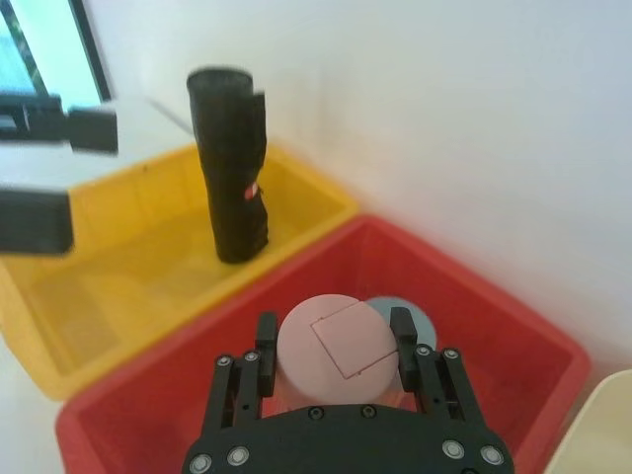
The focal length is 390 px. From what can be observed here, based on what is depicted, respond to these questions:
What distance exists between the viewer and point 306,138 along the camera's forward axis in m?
0.362

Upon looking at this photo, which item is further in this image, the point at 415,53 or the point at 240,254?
the point at 240,254

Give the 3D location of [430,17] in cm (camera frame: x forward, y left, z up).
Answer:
(24.2, -7.0, 13.8)

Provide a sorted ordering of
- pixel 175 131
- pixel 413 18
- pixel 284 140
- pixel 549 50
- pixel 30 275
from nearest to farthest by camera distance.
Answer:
pixel 549 50, pixel 413 18, pixel 30 275, pixel 284 140, pixel 175 131

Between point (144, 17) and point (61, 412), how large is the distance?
1.538ft

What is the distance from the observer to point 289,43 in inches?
13.04

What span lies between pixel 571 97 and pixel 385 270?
0.518 ft

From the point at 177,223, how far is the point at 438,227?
9.42 inches

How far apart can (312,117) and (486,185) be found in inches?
6.42

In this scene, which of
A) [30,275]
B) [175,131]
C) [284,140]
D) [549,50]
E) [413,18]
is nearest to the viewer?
[549,50]

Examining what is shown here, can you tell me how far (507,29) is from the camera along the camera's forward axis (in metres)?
0.214

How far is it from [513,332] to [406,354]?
0.455ft

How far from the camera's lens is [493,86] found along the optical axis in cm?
23.3

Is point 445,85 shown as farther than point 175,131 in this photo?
No

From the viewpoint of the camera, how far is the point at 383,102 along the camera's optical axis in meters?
0.290

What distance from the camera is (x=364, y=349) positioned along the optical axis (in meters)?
0.146

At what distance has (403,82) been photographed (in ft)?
0.894

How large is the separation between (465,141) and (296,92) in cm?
16.2

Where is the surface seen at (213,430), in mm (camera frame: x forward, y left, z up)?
(114, 31, -57)

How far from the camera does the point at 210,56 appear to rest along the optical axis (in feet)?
1.372

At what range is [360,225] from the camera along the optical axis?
0.285 meters

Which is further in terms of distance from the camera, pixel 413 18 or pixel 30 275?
pixel 30 275

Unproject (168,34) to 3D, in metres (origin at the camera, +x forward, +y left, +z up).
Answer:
(0.457, 0.178, 0.241)
